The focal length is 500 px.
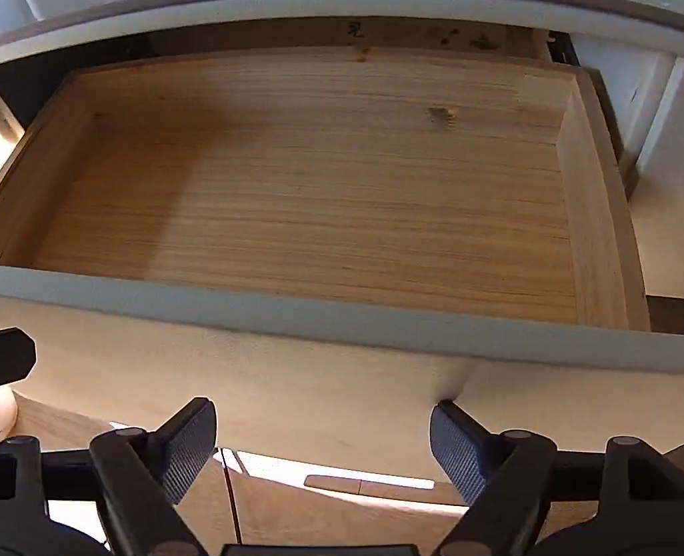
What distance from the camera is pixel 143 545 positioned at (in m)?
0.054

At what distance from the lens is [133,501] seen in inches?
2.52

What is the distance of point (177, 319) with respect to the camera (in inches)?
5.31

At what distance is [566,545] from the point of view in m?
0.054

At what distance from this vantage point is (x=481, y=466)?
0.293 feet

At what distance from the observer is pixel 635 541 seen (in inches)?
2.00

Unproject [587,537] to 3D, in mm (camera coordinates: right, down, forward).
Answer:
(33, 34, 54)

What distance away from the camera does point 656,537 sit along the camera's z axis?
1.99 inches

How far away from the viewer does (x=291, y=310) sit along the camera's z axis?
13.2cm

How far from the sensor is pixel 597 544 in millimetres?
52
